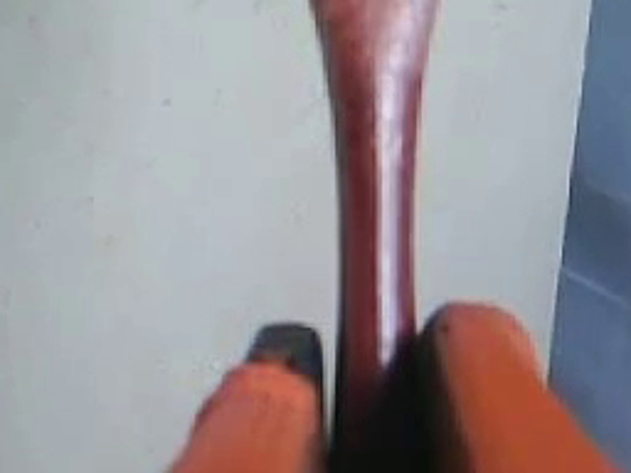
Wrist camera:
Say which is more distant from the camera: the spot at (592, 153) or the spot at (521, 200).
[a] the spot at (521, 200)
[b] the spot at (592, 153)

b

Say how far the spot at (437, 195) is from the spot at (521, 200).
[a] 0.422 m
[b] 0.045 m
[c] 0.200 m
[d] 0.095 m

d

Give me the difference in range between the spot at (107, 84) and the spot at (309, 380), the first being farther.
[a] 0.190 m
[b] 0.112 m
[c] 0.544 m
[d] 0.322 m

a

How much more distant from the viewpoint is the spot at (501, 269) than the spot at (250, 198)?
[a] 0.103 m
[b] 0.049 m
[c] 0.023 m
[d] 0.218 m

d

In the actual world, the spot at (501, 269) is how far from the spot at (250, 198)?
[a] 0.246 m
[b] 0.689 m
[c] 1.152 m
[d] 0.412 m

a

